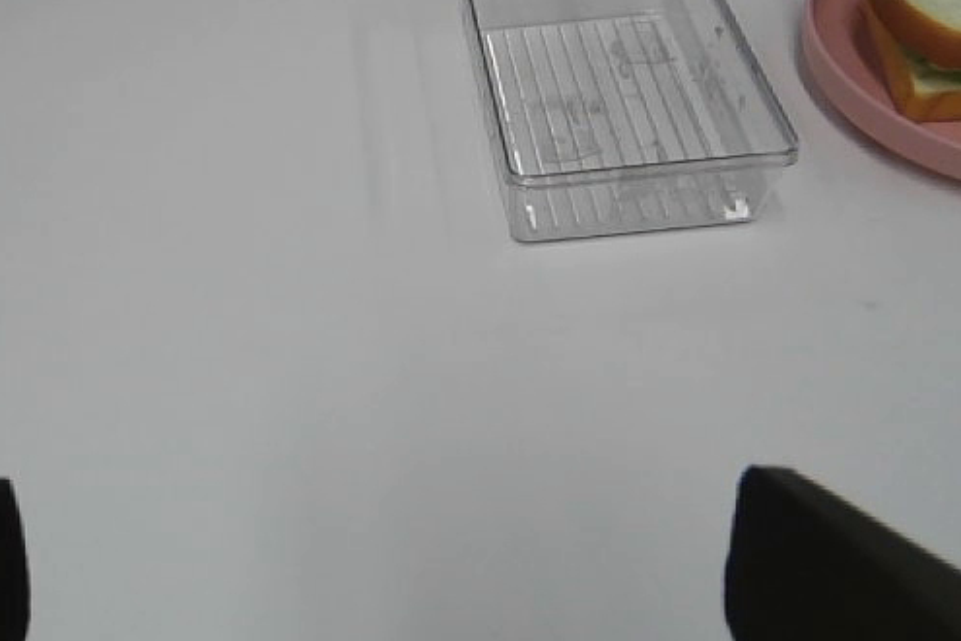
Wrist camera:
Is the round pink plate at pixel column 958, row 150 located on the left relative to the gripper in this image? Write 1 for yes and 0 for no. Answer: 0
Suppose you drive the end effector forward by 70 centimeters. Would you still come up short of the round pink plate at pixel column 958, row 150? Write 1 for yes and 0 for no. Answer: 0
